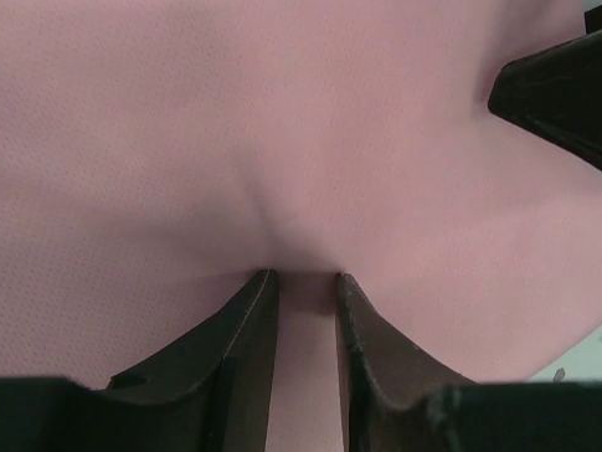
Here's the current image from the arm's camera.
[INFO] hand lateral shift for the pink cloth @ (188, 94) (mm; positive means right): -28
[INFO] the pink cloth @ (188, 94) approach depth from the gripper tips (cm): 2.2
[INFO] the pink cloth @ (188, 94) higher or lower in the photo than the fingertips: higher
